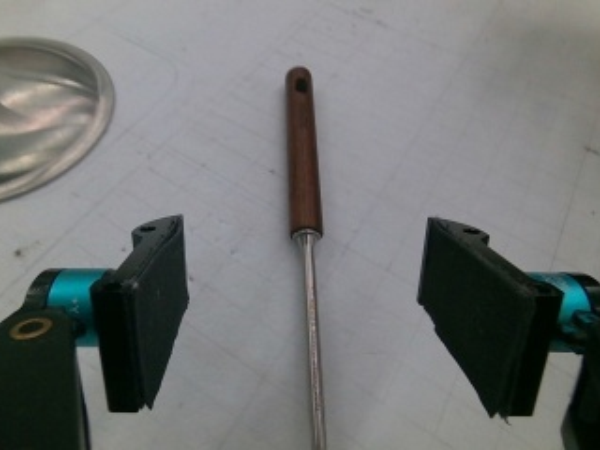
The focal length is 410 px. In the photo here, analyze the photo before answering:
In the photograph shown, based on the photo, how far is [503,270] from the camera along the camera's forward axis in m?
0.080

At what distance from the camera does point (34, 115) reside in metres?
0.232

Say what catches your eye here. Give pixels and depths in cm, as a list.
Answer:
- thin steel shaft [314, 329]: 18.7 cm

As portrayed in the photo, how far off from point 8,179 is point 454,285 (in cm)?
23.0

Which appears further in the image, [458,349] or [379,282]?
[379,282]

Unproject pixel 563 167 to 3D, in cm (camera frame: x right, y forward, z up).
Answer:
(16.3, 26.6, 3.6)

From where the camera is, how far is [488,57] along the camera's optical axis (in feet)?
1.050

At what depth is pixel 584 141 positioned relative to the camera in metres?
0.281

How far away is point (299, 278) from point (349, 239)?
3.6 cm

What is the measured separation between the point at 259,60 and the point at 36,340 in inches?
10.58

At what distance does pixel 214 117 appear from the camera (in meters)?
0.256

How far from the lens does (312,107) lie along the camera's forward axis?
0.249m

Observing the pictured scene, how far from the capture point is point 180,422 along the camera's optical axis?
0.163 m

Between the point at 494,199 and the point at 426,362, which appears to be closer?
the point at 426,362

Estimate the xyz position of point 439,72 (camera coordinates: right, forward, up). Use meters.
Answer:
(0.101, 0.304, 0.111)

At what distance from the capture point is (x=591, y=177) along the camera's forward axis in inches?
10.43

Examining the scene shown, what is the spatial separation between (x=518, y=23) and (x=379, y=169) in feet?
0.702

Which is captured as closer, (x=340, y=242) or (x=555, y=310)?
(x=555, y=310)
